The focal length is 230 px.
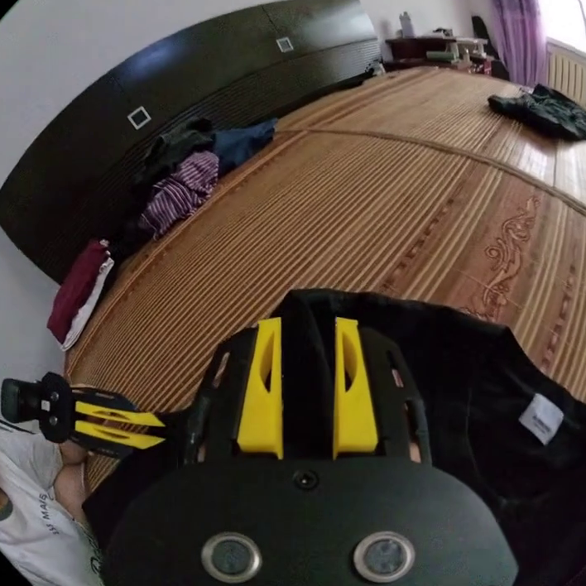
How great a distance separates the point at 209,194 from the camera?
0.697 meters

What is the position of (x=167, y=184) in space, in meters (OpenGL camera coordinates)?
(-0.433, 0.368, -0.684)

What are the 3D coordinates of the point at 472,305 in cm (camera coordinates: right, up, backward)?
(22.3, -1.6, -23.8)

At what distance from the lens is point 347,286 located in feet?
1.073

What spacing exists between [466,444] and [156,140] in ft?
3.558

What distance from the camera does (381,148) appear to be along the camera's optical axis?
0.485m

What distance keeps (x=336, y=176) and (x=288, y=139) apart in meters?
0.381

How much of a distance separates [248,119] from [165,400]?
51.70 inches

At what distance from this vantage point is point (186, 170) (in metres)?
0.682

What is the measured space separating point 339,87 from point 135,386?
1756 mm

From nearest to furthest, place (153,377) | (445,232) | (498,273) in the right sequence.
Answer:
1. (498,273)
2. (445,232)
3. (153,377)

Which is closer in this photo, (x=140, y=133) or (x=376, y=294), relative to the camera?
(x=376, y=294)

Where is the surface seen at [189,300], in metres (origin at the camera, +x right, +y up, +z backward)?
(-0.211, -0.014, -0.452)

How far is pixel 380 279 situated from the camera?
12.27 inches

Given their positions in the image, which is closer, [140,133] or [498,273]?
[498,273]

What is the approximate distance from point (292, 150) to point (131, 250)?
0.681 metres

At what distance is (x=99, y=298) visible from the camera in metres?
0.682

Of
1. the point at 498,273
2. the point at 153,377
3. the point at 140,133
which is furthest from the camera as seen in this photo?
the point at 140,133

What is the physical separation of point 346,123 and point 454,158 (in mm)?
414

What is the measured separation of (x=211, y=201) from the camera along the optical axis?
66.2 cm

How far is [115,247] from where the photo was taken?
0.736m

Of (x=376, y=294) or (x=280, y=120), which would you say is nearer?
(x=376, y=294)

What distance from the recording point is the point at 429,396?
209 mm
